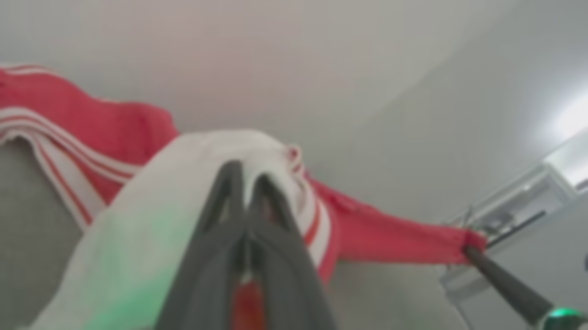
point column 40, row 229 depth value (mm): 188
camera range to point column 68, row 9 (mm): 325
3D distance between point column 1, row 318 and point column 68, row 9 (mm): 286
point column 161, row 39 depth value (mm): 392
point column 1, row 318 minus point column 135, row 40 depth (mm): -227
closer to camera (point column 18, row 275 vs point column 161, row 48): point column 18, row 275
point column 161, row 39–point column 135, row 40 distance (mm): 28
